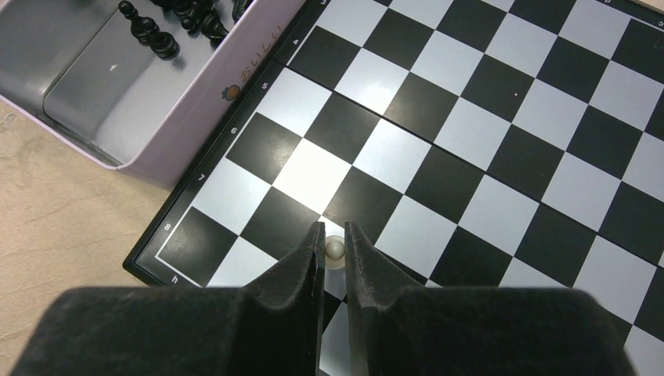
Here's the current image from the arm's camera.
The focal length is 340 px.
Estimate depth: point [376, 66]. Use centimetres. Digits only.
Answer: 19
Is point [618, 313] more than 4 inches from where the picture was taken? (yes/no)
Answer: Yes
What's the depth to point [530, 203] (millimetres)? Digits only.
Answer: 176
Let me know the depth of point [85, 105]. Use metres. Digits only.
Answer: 0.21
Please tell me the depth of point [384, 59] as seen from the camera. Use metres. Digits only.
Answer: 0.20
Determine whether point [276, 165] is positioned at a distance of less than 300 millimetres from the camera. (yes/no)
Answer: Yes
